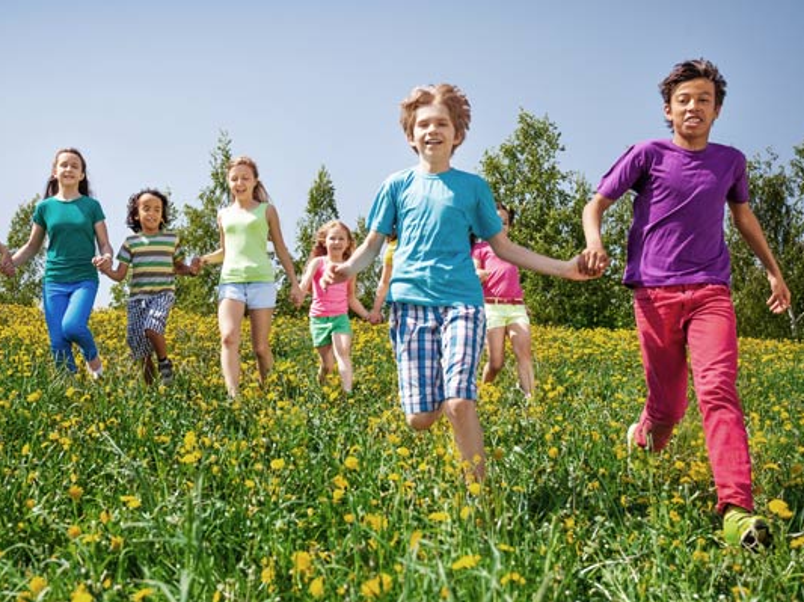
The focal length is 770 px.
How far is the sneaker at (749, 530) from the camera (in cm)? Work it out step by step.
Edges: (722, 528), (770, 528)
True size across the view ≈ 19.7 cm
Size in pixels = 770 − 722 = 48 px
Depth = focal length × true size / size in pixels = 770 × 19.7 / 48 = 316.0 cm
